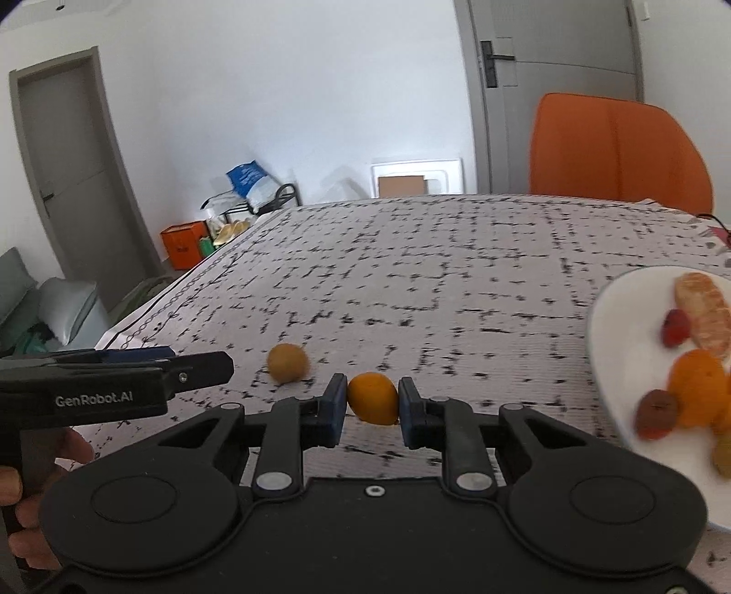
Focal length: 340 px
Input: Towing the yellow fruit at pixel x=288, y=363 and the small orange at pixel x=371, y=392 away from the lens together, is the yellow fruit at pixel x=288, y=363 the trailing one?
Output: No.
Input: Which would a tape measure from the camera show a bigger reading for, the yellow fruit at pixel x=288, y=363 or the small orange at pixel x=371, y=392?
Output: The yellow fruit.
